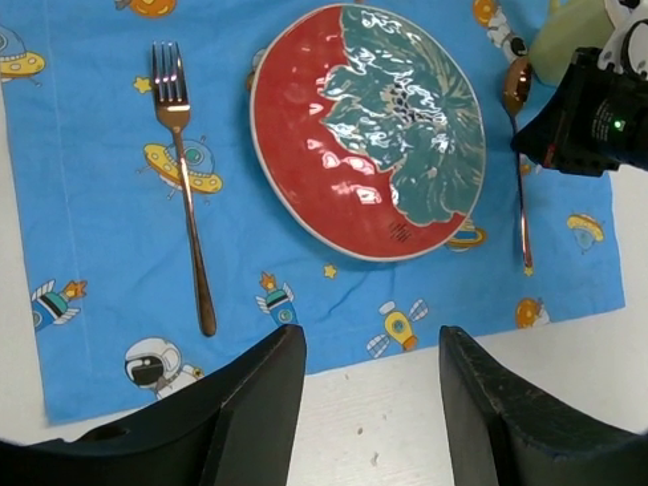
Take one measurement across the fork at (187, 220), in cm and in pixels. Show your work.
Physical span ≈ 21.7 cm
Opposite edges: (163, 43), (204, 335)
Span in pixels = √((204 − 163)² + (335 − 43)²) = 295 px
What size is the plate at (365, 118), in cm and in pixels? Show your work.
Physical span ≈ 21.4 cm
Opposite edges: (286, 29), (452, 236)
Span in pixels = √((452 − 286)² + (236 − 29)²) = 265 px
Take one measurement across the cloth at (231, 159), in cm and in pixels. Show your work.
Physical span ≈ 41.7 cm
Opposite edges: (16, 188), (507, 123)
Span in pixels = √((507 − 16)² + (188 − 123)²) = 495 px
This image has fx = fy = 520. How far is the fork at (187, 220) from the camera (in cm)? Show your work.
Depth = focal length × physical span / span in pixels = 520 × 21.7 / 295 = 38.3 cm
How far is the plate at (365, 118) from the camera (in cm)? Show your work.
Depth = focal length × physical span / span in pixels = 520 × 21.4 / 265 = 42.0 cm
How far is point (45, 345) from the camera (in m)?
0.33
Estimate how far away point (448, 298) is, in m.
0.48
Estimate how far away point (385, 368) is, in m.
0.45
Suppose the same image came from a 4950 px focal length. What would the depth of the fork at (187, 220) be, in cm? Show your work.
Depth = focal length × physical span / span in pixels = 4950 × 21.7 / 295 = 364.1 cm
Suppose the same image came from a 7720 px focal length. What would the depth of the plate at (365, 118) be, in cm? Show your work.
Depth = focal length × physical span / span in pixels = 7720 × 21.4 / 265 = 623.4 cm
